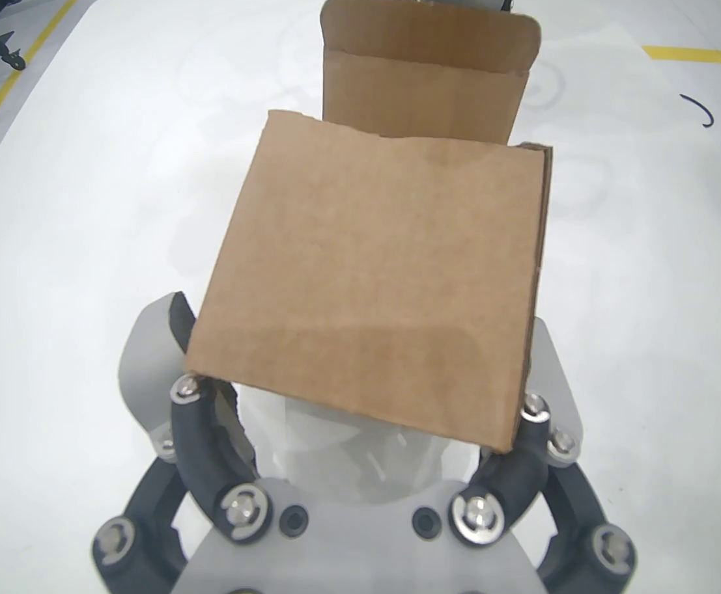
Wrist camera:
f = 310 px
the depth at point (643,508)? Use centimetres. 12.3 centimetres
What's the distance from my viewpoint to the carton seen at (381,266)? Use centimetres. 8.5 centimetres
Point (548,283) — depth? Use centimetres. 17.2 centimetres
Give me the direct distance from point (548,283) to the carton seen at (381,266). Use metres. 0.132 metres
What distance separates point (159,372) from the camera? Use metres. 0.081 metres
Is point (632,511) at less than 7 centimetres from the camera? no
